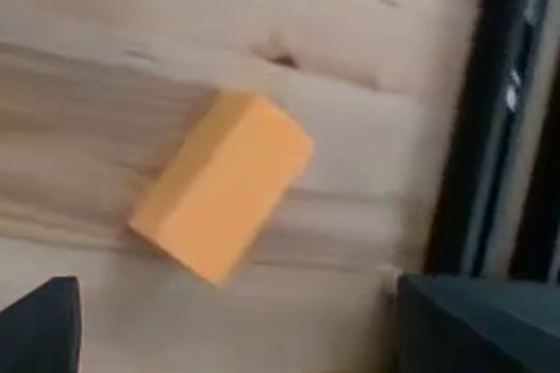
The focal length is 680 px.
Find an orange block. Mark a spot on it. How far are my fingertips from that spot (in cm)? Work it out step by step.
Where the fingertips would meet: at (247, 301), depth ≈ 10.9 cm
Orange block: at (219, 185), depth ≈ 22.3 cm
Ahead = object depth - fingertip depth = 22.3 - 10.9 = 11.4 cm
Right of the fingertips ≈ 0.2 cm
Down from the fingertips ≈ -1.9 cm
Straight-line distance = √(ahead² + right² + down²) = √(11.4² + 0.2² + (-1.9)²) = 11.6 cm
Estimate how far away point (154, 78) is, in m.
0.242
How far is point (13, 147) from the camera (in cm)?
22.6
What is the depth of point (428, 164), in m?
0.298
